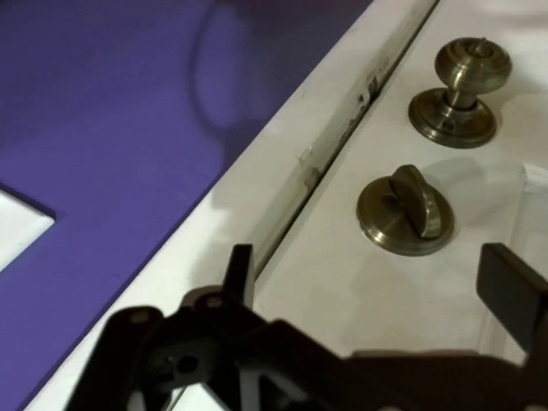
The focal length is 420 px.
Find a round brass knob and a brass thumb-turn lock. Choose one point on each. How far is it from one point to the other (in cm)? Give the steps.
Round brass knob: at (461, 92), depth ≈ 29.7 cm
Brass thumb-turn lock: at (407, 212), depth ≈ 26.2 cm
Gap across the image ≈ 9.8 cm
Depth gap = 29.7 - 26.2 = 3.5 cm
Total distance = √(gap across the image² + depth gap²) = √(9.8² + 3.5²) = 10.4 cm
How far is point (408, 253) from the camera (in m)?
0.252
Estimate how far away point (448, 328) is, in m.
0.229
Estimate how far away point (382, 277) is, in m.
0.246
